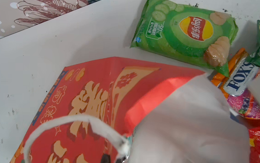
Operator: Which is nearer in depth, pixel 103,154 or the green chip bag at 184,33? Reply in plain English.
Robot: From the camera's viewpoint, the closer of pixel 103,154 and the green chip bag at 184,33 is pixel 103,154.
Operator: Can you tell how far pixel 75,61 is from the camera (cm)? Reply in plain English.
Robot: The picture puts pixel 75,61 at a depth of 38.9 cm.
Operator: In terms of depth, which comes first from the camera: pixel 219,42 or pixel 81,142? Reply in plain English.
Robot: Of pixel 219,42 and pixel 81,142, the shallower in depth is pixel 81,142.
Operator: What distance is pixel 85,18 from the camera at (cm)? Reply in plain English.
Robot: Pixel 85,18 is at a depth of 42.9 cm.
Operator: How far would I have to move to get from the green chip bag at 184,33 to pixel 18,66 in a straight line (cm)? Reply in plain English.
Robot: The estimated distance from pixel 18,66 to the green chip bag at 184,33 is 42.3 cm.
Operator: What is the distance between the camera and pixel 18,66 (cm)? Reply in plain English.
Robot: The camera's distance to pixel 18,66 comes out to 37.4 cm.
